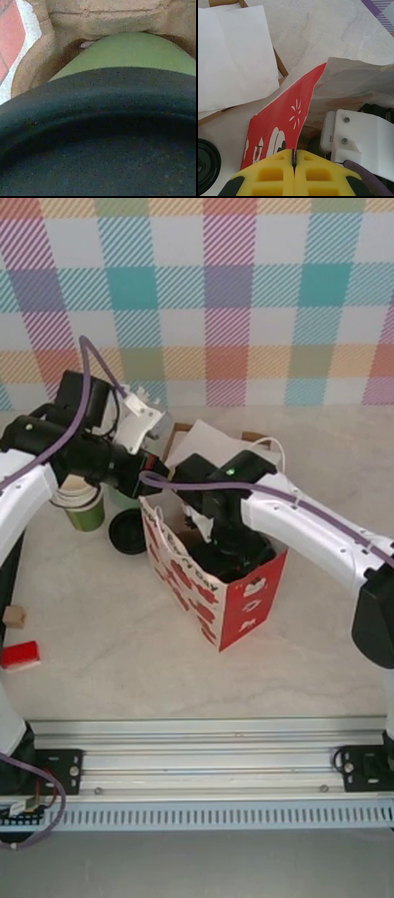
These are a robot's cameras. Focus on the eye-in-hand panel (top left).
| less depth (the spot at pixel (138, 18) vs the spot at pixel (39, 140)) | The spot at pixel (39, 140) |
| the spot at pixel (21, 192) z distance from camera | 6.1 cm |
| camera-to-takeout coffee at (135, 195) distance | 5.4 cm |
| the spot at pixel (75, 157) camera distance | 6.3 cm |
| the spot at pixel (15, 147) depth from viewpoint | 7.0 cm |
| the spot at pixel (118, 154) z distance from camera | 6.2 cm |
